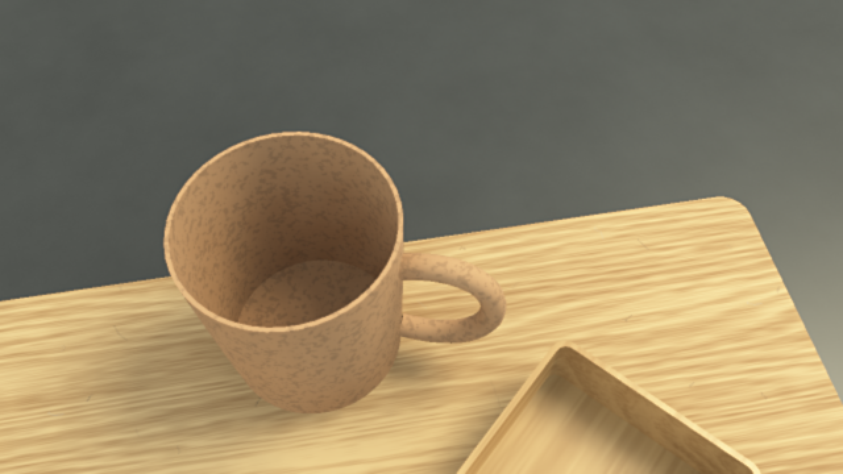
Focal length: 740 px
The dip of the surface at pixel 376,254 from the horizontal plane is 87°.
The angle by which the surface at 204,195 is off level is 89°.
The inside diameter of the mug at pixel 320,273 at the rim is 80 millimeters.
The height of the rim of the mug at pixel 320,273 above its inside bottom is 88 millimeters.
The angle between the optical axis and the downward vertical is 32°.
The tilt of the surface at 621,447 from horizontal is 0°.
